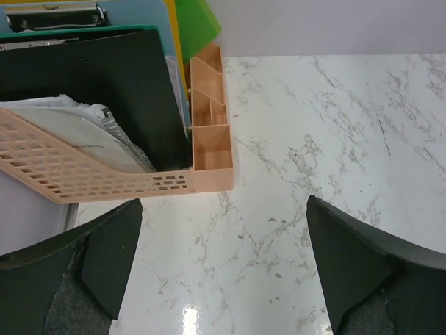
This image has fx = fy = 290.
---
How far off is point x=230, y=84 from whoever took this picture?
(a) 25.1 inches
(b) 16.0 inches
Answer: (a)
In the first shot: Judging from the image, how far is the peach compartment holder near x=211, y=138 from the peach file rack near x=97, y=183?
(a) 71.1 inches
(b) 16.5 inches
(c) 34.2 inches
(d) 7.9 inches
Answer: (d)
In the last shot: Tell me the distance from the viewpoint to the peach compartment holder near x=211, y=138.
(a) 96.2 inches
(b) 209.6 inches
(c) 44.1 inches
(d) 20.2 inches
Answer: (d)
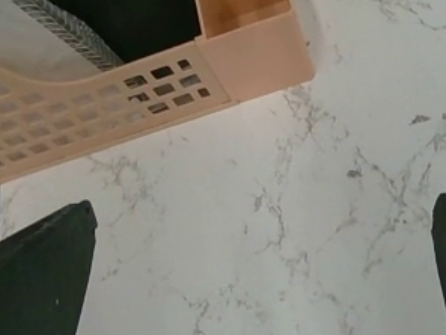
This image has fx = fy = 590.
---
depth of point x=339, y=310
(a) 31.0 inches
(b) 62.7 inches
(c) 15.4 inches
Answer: (c)
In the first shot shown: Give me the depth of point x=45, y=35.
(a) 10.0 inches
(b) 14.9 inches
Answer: (a)
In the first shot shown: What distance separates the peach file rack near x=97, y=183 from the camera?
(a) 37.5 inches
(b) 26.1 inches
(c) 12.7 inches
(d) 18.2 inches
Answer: (d)
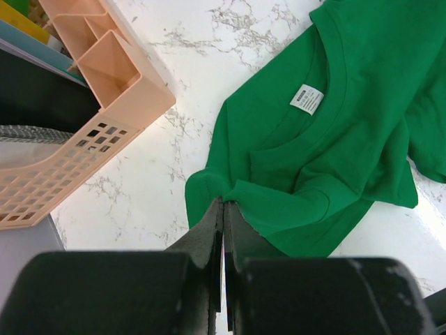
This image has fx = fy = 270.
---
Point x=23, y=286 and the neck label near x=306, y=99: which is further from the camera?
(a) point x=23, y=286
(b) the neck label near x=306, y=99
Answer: (b)
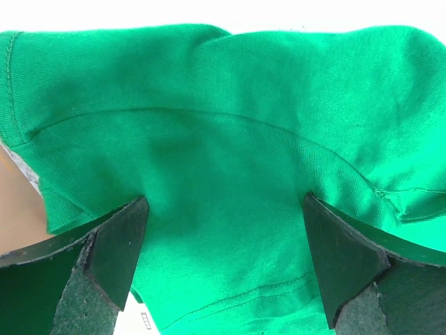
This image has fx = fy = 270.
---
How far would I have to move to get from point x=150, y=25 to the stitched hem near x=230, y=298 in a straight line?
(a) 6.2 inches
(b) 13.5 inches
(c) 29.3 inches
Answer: (a)
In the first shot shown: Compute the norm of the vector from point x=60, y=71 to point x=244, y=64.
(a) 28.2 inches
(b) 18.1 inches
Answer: (b)
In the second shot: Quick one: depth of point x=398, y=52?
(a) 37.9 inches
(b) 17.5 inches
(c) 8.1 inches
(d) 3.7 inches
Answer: (b)
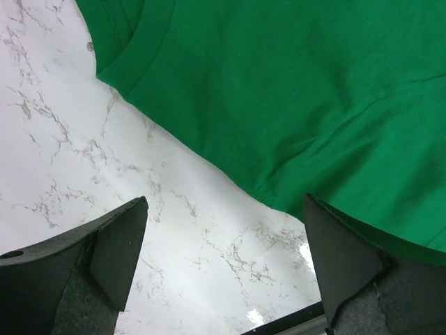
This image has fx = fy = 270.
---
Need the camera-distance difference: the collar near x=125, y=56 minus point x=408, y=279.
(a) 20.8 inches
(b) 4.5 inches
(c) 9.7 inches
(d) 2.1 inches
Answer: (b)
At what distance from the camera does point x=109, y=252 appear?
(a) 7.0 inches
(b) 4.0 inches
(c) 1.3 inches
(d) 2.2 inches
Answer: (b)
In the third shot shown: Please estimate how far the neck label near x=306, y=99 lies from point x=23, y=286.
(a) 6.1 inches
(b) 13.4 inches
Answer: (b)
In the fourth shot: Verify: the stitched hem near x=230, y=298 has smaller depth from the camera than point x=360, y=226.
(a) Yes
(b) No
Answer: (b)
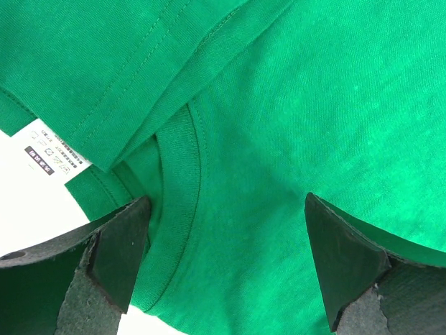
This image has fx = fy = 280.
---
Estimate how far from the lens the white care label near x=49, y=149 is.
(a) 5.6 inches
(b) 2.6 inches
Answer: (a)
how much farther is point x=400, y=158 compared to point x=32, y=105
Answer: 0.9 inches.
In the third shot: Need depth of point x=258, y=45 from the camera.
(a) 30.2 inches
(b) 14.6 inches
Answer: (b)
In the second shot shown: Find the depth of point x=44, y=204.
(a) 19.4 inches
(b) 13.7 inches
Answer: (a)
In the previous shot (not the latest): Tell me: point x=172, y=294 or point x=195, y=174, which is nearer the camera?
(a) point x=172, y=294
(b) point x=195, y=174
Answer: (b)
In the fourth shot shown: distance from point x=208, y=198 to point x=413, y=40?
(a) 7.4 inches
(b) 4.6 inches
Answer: (b)
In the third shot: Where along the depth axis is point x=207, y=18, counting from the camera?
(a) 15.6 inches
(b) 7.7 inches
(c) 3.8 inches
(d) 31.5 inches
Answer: (a)
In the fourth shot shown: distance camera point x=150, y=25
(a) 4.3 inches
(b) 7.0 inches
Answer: (a)
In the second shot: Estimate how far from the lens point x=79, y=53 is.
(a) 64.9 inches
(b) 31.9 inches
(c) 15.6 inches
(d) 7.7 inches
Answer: (c)
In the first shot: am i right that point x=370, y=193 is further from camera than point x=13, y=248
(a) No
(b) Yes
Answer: (b)
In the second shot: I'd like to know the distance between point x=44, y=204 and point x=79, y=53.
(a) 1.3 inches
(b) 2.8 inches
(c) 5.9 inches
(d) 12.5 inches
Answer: (c)
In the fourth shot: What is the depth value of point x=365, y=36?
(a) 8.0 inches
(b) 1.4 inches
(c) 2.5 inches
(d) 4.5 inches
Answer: (d)
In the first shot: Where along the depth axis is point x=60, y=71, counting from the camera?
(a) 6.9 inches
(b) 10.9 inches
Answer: (b)
